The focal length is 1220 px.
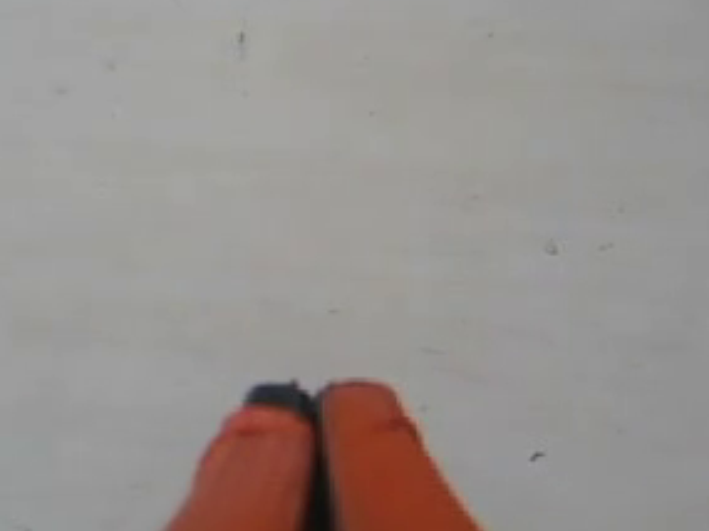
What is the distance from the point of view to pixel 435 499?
0.314 feet

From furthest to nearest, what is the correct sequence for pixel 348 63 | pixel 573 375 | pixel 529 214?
pixel 348 63, pixel 529 214, pixel 573 375

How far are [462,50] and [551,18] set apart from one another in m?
0.052

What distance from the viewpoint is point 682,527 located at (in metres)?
0.335

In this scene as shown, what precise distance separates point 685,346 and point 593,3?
8.87 inches

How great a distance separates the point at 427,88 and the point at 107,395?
0.664 feet

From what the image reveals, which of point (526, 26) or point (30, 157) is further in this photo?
point (526, 26)

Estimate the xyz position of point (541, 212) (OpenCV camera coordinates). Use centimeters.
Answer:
(6.7, -1.9, 43.7)

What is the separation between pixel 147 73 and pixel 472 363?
209 mm

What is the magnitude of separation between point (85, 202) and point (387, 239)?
11.0 centimetres

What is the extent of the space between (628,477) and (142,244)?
0.178m

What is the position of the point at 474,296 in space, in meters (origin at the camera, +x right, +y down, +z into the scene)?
(0.039, 0.010, 0.402)

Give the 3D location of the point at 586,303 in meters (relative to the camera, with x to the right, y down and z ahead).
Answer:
(0.075, 0.012, 0.400)

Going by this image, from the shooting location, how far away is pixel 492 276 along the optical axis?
41.0 cm

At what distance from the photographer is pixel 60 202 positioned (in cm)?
43.8

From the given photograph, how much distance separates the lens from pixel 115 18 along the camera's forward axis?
1.786 ft

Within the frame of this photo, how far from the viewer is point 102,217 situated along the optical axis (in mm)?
432

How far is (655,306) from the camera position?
0.399m

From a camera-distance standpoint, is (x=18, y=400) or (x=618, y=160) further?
(x=618, y=160)

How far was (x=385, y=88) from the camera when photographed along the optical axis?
50.0cm

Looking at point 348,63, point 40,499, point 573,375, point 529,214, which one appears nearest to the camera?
point 40,499

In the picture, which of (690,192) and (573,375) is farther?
(690,192)

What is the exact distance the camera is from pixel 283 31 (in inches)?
21.09
